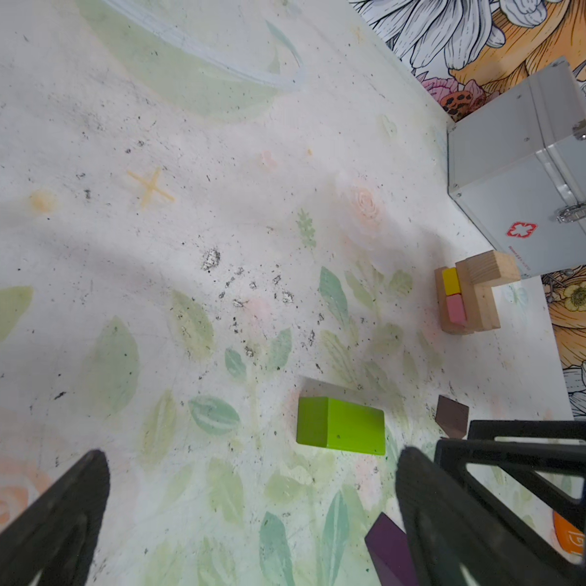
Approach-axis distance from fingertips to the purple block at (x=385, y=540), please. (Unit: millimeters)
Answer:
76 millimeters or so.
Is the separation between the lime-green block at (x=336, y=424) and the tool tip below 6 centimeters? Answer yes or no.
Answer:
no
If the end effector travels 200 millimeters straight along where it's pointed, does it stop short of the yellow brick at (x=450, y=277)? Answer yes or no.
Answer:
yes
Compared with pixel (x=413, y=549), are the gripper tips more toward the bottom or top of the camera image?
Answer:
The gripper tips are closer to the top edge than pixel (x=413, y=549).
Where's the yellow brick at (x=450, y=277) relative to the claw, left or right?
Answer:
Going by the photo, right.
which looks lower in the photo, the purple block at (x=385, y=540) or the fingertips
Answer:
In the photo, the purple block at (x=385, y=540) appears lower than the fingertips.
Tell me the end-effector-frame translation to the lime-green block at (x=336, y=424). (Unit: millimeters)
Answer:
Shift 56 millimeters right, 89 millimeters down and 94 millimeters forward.
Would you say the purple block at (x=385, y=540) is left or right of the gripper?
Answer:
Right.
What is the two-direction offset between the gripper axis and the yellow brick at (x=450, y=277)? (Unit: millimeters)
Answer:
To center the yellow brick at (x=450, y=277) on the tool axis, the gripper moves 234 millimeters right and 82 millimeters down.
